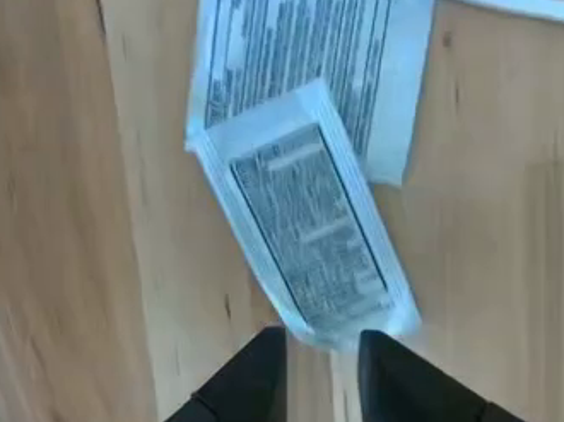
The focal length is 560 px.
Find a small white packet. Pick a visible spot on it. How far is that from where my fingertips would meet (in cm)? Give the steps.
Where the fingertips would meet: at (333, 361), depth ≈ 11.0 cm
Small white packet: at (310, 17), depth ≈ 11.9 cm
Forward = object depth - fingertip depth = 11.9 - 11.0 = 0.9 cm
Right of the fingertips ≈ -0.4 cm
Down from the fingertips ≈ -7.2 cm
Straight-line distance = √(forward² + right² + down²) = √(0.9² + (-0.4)² + (-7.2)²) = 7.3 cm
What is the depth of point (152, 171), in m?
0.12
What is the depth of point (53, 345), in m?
0.13
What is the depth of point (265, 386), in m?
0.08
